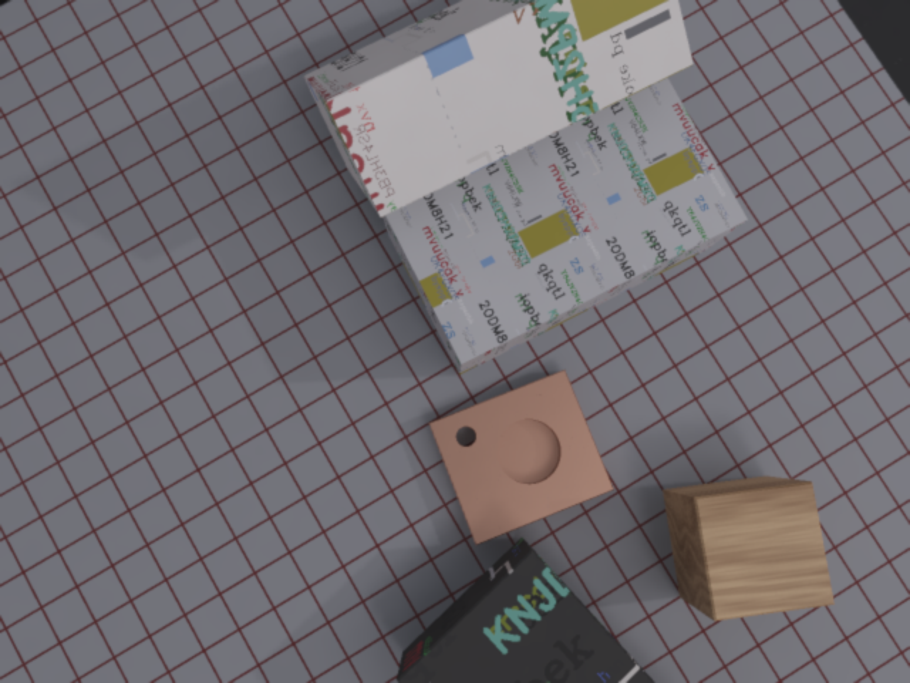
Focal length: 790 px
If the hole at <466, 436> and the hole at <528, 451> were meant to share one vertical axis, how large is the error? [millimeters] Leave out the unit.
27

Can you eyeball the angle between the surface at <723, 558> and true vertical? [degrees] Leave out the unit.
90

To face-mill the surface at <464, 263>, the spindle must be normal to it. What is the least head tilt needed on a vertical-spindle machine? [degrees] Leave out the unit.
0

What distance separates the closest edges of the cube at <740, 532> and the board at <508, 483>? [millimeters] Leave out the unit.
23

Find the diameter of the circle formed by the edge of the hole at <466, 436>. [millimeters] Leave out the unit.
9

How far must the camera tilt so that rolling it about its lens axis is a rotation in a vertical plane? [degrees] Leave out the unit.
83

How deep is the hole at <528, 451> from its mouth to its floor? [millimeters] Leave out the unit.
7

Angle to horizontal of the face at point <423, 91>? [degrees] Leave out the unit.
34

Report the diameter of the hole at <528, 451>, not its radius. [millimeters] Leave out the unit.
28

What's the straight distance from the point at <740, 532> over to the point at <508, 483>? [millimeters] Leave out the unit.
93

